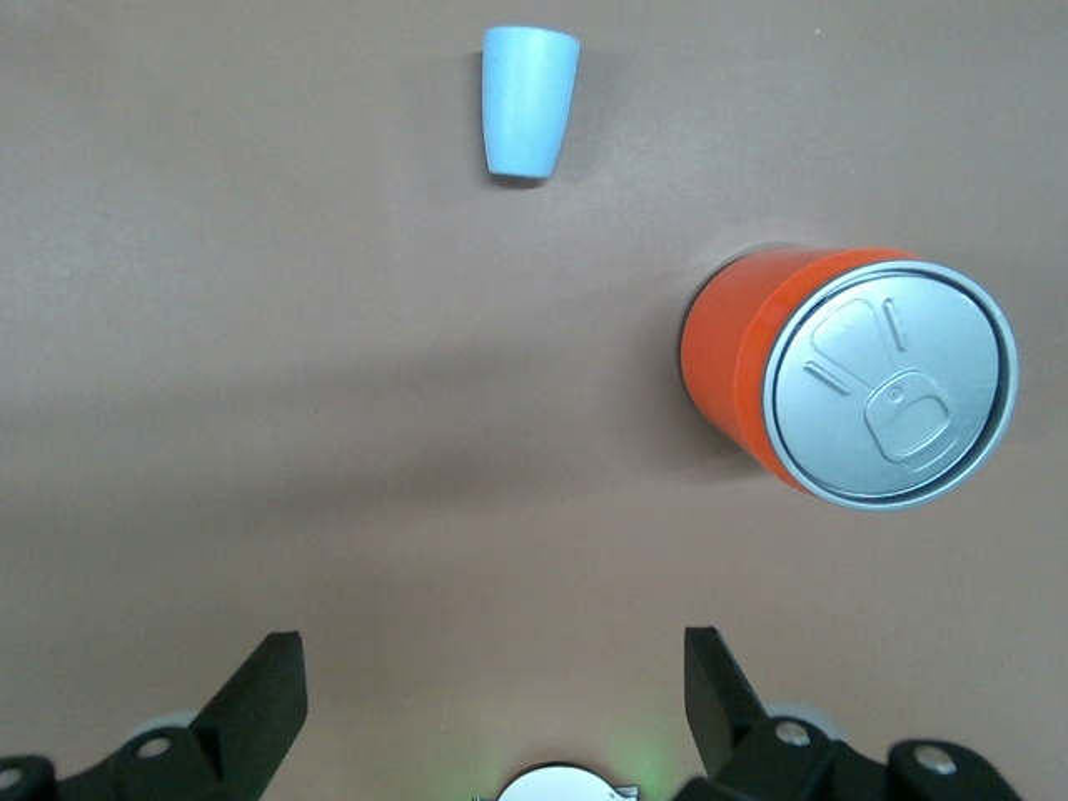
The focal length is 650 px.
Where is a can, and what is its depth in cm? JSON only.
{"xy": [858, 367], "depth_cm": 41.8}
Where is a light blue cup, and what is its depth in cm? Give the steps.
Pixel: (528, 62)
Edge pixels: (482, 98), (570, 106)
Span in pixels = sqrt((570 - 482)**2 + (106 - 98)**2) = 88 px
Actual span ~ 7.2 cm
Depth = focal length * actual span / span in pixels = 650 * 7.2 / 88 = 53.2 cm
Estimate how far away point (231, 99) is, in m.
0.566
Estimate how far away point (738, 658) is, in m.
0.687
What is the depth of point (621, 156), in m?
0.580
